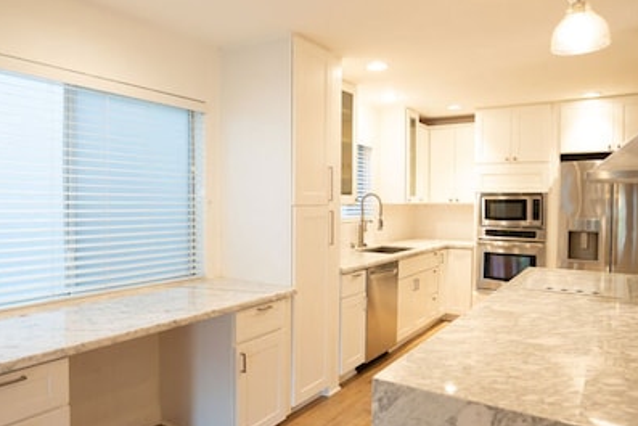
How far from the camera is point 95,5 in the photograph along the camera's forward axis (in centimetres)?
241

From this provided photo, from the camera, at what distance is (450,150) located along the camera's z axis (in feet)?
18.9

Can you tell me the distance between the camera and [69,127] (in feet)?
7.79

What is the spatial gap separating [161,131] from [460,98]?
3173 millimetres

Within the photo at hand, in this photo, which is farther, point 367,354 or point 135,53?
point 367,354

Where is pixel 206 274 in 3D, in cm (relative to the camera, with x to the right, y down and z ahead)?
(-78, 42, 315)

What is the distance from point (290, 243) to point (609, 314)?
1.69 meters

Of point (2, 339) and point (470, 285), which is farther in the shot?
point (470, 285)

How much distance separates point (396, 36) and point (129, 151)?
1795mm

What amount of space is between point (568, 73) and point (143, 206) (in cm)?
342

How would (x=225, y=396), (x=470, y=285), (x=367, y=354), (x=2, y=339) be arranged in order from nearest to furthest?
1. (x=2, y=339)
2. (x=225, y=396)
3. (x=367, y=354)
4. (x=470, y=285)

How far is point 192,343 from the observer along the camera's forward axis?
8.80 feet

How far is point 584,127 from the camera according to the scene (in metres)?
4.78

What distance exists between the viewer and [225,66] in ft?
10.4

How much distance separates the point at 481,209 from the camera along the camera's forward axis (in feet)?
17.1

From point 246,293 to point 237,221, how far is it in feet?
2.03

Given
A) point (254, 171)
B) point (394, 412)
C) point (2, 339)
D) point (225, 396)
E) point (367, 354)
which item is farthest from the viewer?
point (367, 354)

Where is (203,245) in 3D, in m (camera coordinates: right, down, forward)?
(-0.79, 0.22, 3.12)

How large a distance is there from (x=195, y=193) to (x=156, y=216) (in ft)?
1.13

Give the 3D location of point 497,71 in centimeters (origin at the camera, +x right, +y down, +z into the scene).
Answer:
(142, -114, 382)

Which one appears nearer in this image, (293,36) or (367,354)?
(293,36)

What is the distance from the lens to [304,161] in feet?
9.94

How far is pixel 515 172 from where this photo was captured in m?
5.07
